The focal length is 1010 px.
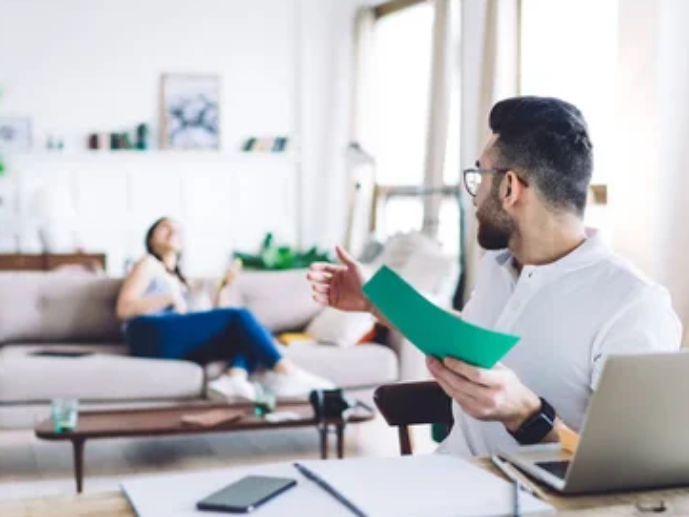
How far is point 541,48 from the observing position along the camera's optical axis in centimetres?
654

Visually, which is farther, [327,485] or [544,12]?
[544,12]

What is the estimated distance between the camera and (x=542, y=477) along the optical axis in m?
1.33

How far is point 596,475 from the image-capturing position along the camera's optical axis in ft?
4.19

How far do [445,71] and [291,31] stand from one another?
8.13ft

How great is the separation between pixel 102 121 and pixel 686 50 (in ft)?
18.0

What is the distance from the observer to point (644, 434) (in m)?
1.25

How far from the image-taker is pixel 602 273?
1.96 metres

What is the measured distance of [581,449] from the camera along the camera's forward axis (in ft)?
4.10

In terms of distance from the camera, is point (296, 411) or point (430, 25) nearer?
point (296, 411)

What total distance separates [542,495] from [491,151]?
907 millimetres

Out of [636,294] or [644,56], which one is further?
[644,56]

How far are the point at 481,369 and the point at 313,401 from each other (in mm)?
2610

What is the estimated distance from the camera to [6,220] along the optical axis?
332 inches

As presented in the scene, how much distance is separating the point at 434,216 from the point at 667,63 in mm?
2715

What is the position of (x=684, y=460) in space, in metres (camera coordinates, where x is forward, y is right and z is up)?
(1.30, 0.45, -0.27)

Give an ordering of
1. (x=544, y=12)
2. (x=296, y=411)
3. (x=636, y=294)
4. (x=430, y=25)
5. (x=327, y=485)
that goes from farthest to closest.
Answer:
(x=430, y=25) > (x=544, y=12) > (x=296, y=411) > (x=636, y=294) > (x=327, y=485)

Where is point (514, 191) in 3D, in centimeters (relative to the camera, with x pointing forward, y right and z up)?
(199, 34, 13)

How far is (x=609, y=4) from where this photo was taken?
19.1ft

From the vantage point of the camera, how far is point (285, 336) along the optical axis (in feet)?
17.5

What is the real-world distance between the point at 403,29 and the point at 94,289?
4458mm

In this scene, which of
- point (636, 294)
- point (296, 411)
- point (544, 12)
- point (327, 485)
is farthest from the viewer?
point (544, 12)

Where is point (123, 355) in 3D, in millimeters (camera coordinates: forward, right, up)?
(4799, -1041, -460)
